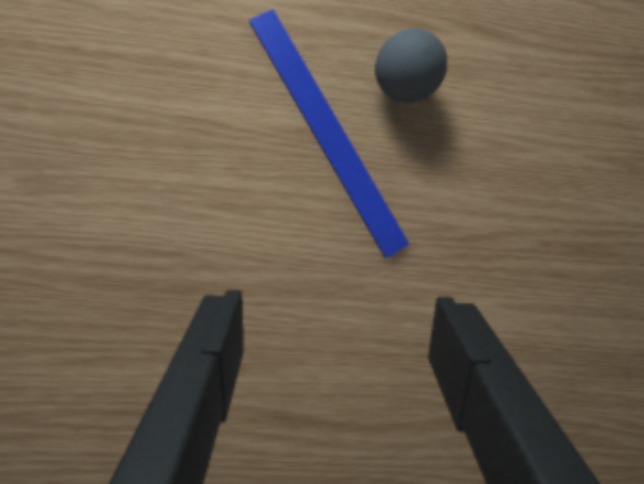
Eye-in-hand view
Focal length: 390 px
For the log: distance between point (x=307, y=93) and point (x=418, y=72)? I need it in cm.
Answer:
6.8
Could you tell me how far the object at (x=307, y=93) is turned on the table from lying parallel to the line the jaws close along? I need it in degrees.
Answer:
58
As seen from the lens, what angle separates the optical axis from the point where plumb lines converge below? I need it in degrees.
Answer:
11
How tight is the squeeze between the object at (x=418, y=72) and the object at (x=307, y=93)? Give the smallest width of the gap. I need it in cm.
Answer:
3.2
